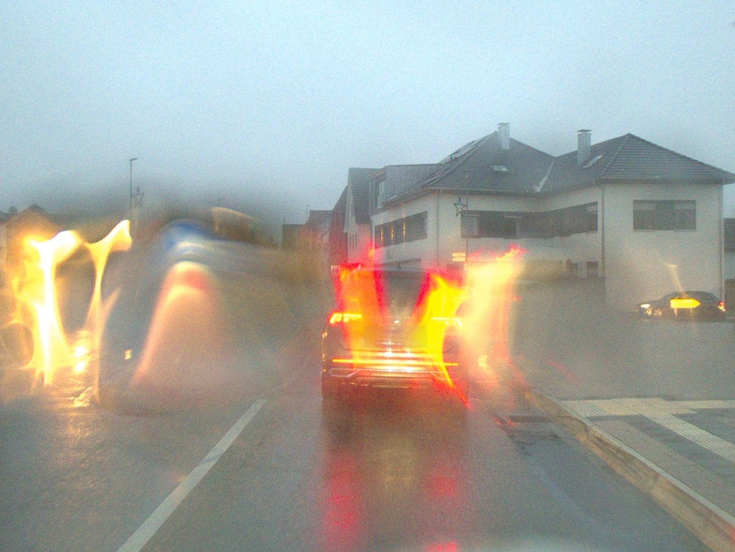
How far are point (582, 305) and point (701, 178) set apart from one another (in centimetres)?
996

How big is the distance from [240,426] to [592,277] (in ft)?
140

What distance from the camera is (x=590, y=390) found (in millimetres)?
10561

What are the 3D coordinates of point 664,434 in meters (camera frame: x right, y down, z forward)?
(2.63, 1.34, 7.35)

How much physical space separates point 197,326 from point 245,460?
387 cm

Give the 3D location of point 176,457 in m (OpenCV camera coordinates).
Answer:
(-1.64, 1.49, 7.32)

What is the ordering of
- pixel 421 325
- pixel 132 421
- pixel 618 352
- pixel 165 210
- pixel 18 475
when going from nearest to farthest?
pixel 18 475 → pixel 132 421 → pixel 421 325 → pixel 165 210 → pixel 618 352

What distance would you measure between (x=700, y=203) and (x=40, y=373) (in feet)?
144

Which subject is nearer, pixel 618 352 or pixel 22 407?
pixel 22 407

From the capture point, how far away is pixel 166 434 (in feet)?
26.5

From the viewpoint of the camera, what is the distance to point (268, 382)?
11.6 meters

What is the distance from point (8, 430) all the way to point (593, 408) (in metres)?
5.97

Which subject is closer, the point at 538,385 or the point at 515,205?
the point at 538,385

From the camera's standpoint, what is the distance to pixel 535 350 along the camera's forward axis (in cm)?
1736

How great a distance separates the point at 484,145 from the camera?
6227 centimetres

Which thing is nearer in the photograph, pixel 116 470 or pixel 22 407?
pixel 116 470

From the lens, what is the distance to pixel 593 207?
164 feet

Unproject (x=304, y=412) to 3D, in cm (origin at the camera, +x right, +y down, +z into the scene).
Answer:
(-71, 145, 947)

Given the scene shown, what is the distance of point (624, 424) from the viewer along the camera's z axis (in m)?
7.99

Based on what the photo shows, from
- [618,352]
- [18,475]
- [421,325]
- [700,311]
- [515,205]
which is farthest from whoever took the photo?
[515,205]

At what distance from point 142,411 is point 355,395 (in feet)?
7.88

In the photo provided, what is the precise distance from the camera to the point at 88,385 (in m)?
11.6

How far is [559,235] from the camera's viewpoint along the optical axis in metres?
54.1
